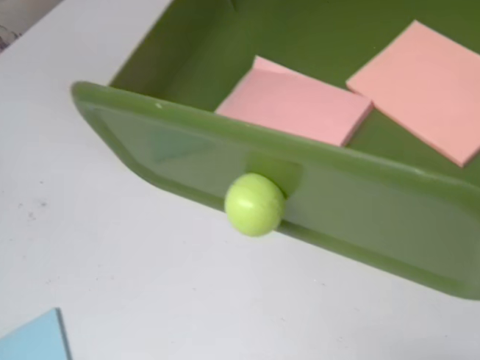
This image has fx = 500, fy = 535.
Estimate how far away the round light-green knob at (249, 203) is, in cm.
19.2
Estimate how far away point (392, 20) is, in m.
0.272
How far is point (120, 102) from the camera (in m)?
0.200
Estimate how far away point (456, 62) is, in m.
0.246
